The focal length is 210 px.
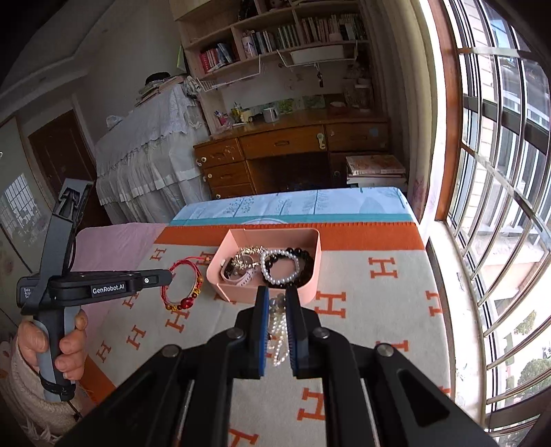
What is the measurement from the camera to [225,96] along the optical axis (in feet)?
4.56

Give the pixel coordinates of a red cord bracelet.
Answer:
[181, 285]

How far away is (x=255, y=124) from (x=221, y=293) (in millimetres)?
1183

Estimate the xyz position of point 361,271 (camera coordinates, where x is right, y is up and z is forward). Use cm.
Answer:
(13.8, -5.5, 31.8)

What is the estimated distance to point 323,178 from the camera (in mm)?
1423

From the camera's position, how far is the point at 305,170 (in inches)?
57.42

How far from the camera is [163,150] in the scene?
1.22 metres

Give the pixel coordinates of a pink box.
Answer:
(312,275)

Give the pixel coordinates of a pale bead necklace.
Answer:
(279, 330)

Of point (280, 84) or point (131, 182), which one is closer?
point (280, 84)

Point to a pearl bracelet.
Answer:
(276,261)

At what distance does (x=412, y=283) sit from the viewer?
27.1cm

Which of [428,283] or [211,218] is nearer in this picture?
[428,283]

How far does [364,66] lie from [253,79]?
2.658ft

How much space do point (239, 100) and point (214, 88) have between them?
314 millimetres

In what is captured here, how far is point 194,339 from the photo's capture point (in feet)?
0.95

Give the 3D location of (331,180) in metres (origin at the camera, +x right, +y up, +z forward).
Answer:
(0.315, 0.328, 1.152)

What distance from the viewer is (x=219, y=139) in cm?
114.2

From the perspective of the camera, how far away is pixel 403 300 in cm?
25.7

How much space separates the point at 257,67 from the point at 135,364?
1.73 metres

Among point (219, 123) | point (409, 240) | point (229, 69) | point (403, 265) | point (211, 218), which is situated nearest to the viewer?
point (403, 265)
